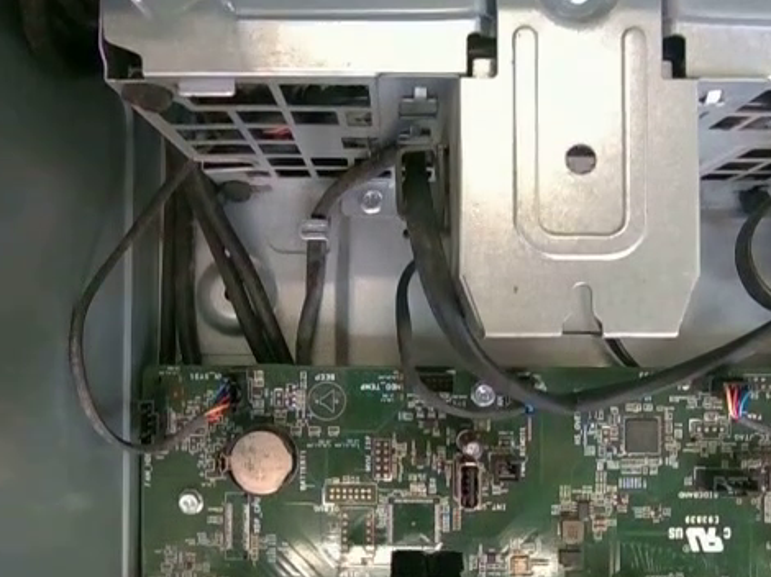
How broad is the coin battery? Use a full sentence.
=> The coin battery measures 2.1 cm across.
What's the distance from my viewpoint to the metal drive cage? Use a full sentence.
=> From the viewpoint of this photo, the metal drive cage is 13.0 cm away.
